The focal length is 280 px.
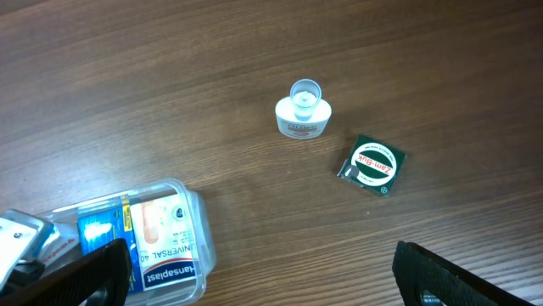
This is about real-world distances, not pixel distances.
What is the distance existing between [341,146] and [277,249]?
169 millimetres

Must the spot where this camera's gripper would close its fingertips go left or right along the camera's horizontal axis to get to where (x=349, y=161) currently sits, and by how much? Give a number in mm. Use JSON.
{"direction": "right", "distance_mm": 106}

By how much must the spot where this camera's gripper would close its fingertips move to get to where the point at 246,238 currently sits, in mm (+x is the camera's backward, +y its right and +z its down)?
(-286, -31, 84)

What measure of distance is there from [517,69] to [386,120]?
20.2 cm

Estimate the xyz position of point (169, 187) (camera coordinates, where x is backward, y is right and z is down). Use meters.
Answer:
(-0.402, -0.146, 0.052)

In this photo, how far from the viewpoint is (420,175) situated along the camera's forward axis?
1.236 ft

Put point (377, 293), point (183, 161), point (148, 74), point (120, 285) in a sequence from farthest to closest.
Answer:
point (148, 74)
point (183, 161)
point (377, 293)
point (120, 285)

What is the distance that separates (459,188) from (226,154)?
326mm

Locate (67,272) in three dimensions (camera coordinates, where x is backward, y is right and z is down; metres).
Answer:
(-0.067, -0.049, 0.029)

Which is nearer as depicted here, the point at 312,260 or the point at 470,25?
the point at 312,260

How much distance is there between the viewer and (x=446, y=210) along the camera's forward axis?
36.6cm

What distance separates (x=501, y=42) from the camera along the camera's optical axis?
1.317 ft

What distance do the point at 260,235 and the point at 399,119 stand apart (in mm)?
256

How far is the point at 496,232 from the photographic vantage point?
35.6 centimetres

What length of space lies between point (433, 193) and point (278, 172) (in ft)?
0.698

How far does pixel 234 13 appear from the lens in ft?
1.462

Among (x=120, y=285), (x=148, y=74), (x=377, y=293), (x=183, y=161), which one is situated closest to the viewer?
(x=120, y=285)

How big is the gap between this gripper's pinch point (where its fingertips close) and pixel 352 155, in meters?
0.292

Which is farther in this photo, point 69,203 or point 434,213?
point 69,203

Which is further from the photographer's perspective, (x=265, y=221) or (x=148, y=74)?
(x=148, y=74)

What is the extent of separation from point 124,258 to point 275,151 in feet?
1.038

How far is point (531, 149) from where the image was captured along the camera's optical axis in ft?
1.218

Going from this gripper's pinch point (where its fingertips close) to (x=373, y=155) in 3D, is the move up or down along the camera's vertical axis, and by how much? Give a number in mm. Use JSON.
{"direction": "up", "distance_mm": 30}

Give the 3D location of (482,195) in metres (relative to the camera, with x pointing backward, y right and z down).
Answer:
(-0.366, 0.286, 0.058)

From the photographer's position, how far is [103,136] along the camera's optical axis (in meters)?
0.426

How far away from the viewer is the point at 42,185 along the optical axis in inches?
16.52

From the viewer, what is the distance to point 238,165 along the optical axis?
0.400m
